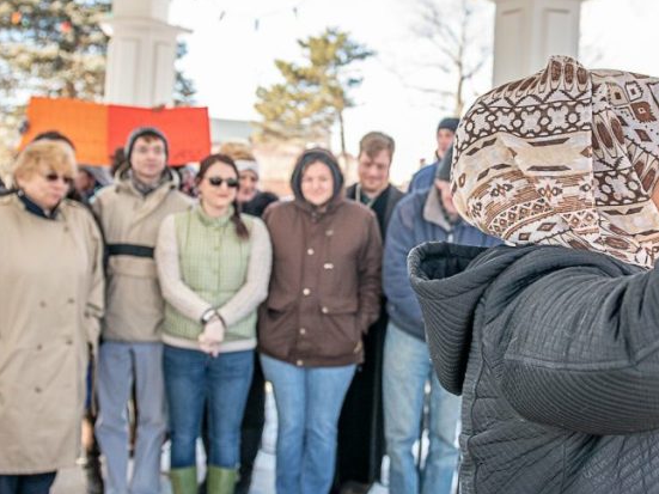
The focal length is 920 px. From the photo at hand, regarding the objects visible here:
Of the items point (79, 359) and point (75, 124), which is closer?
point (79, 359)

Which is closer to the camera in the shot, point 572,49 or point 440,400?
point 440,400

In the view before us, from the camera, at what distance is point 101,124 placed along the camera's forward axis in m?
7.35

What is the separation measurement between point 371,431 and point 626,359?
14.0 ft

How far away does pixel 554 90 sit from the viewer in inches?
47.9

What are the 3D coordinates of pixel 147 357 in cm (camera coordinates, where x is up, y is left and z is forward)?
(-54, 88, 461)

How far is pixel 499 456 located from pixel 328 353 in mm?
3245

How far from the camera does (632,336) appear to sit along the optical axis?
0.90 meters

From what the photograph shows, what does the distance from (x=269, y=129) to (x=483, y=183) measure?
32023 mm

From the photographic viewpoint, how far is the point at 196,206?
4565mm

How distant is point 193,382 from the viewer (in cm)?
446

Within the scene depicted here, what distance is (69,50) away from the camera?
1113 inches

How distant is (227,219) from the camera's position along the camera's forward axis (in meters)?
4.57

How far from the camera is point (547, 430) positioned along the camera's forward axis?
1.19 meters

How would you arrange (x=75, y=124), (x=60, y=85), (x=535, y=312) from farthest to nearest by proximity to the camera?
(x=60, y=85) → (x=75, y=124) → (x=535, y=312)

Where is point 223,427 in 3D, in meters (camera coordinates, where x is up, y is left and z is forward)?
(-0.86, 0.50, 4.46)

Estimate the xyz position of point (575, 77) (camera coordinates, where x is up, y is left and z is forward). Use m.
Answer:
(0.23, -0.33, 1.22)

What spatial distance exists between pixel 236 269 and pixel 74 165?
0.91m

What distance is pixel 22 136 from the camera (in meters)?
7.49

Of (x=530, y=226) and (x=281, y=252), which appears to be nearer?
(x=530, y=226)

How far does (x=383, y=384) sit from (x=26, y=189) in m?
1.98

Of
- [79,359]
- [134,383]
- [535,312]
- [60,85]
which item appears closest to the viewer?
[535,312]

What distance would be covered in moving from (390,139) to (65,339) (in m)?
2.27
